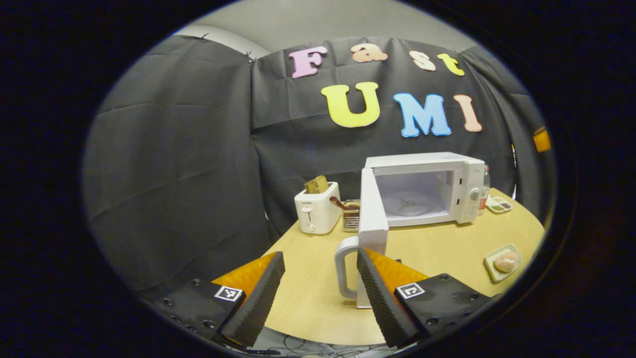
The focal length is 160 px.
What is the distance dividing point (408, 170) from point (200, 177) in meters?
0.855

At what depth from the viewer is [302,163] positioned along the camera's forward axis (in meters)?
0.917

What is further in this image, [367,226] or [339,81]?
[339,81]

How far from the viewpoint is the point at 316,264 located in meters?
0.411

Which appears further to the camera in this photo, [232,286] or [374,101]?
[374,101]

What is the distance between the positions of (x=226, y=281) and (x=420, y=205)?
2.275 ft

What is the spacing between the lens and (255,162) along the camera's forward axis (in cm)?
90.9

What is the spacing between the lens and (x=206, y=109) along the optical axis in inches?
23.72

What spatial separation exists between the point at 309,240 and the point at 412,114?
3.085 feet

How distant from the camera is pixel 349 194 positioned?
0.883 meters

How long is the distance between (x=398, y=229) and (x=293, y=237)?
1.303 ft

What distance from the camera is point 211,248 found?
1.982 feet

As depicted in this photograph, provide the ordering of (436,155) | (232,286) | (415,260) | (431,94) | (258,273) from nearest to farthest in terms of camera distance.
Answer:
1. (232,286)
2. (258,273)
3. (415,260)
4. (436,155)
5. (431,94)

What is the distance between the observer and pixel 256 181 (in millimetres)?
905

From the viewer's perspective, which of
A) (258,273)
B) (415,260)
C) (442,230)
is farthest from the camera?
(442,230)

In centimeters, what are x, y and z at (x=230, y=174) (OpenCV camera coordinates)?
(-46.5, -4.5, 75.3)

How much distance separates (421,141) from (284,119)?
2.727 ft

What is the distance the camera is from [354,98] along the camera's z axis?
0.808 meters

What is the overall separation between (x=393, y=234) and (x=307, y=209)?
0.326 meters

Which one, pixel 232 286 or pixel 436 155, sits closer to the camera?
pixel 232 286

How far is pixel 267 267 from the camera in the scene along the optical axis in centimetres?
10.5

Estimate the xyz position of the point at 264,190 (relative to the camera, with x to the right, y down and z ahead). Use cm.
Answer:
(-34.5, 6.1, 97.5)

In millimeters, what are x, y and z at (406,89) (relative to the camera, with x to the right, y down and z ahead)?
(553, -658, 720)
